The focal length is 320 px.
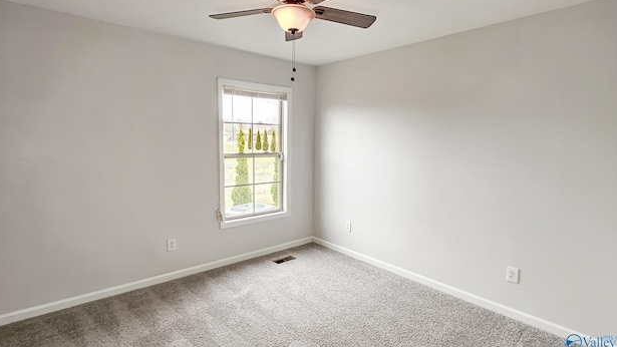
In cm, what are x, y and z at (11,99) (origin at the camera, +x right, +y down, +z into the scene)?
(-218, -54, 234)

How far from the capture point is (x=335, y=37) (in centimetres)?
302

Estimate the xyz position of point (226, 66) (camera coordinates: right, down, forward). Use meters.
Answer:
(-0.88, -1.14, 3.43)

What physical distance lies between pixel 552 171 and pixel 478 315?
4.17ft

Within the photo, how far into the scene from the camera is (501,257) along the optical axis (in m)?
2.67

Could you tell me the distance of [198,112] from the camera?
3.28m

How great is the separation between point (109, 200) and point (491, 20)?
3.51 meters

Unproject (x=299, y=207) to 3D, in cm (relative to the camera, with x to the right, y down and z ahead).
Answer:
(-12, 45, 429)

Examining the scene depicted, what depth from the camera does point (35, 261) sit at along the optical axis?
8.17 feet

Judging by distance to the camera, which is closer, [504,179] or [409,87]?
[504,179]

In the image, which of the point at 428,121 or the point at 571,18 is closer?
the point at 571,18

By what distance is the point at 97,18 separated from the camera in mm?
2613

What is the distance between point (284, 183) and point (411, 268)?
1813 millimetres

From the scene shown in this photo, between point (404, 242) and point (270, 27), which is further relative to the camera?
point (404, 242)

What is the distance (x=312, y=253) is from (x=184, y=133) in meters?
2.08

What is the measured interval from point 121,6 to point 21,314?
2458 millimetres

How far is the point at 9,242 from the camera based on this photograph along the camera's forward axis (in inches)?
94.0

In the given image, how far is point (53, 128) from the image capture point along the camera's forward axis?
8.23 ft

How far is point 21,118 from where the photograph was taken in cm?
238

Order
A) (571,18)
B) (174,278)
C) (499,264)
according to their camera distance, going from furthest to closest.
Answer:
(174,278)
(499,264)
(571,18)

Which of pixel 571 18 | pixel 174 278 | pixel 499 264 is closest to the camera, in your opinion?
pixel 571 18

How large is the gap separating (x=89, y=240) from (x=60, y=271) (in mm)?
303

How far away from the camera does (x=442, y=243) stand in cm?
306
